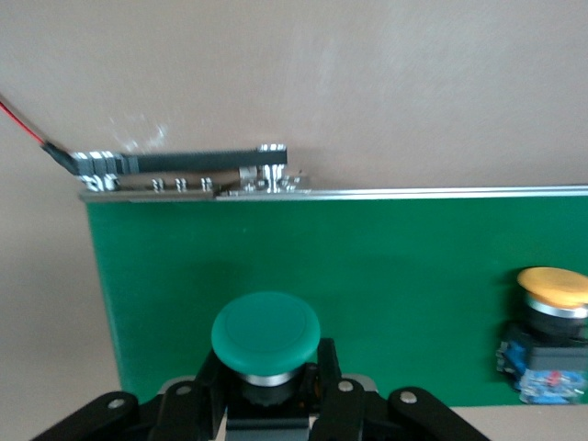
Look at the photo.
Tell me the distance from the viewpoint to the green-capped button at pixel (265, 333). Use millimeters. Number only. 130
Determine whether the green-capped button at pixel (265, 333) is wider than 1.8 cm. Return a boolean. True
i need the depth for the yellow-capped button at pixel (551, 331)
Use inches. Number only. 8.2
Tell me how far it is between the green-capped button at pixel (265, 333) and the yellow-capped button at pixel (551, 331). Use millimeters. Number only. 181
